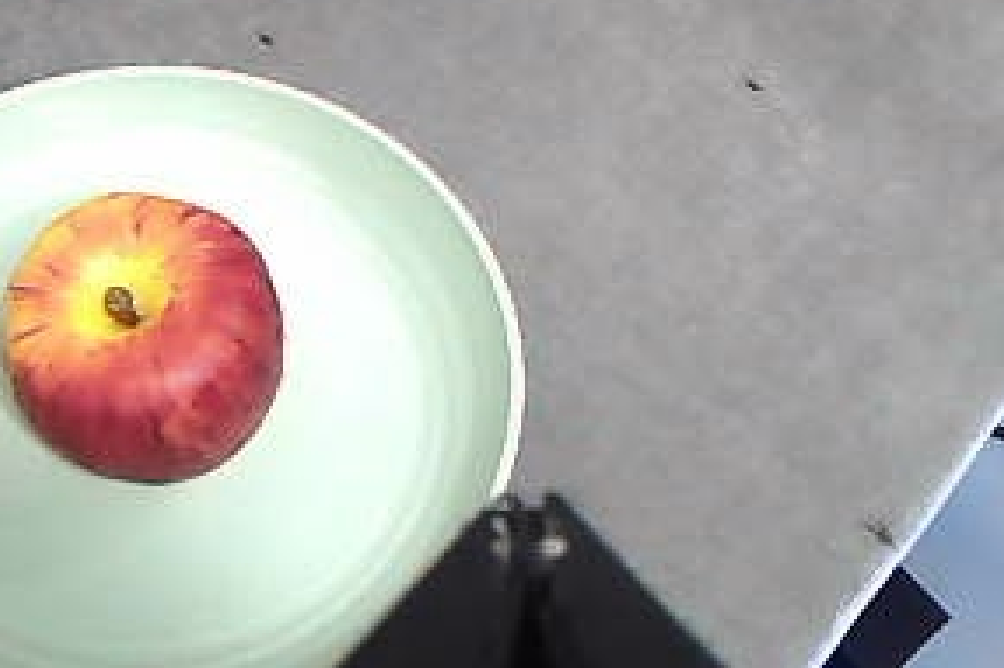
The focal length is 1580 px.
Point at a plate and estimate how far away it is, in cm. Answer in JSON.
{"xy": [362, 435], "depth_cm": 44.3}
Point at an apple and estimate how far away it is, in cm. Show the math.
Pixel: (145, 334)
Opposite edges: (143, 194), (143, 480)
Size in pixels = 480 − 194 = 286 px
Physical size ≈ 7.2 cm
Distance from the camera = focal length × physical size / size in pixels = 1580 × 7.2 / 286 = 39.8 cm
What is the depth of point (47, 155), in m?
0.47
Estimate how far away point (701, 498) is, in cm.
45.4
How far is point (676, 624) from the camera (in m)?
0.10
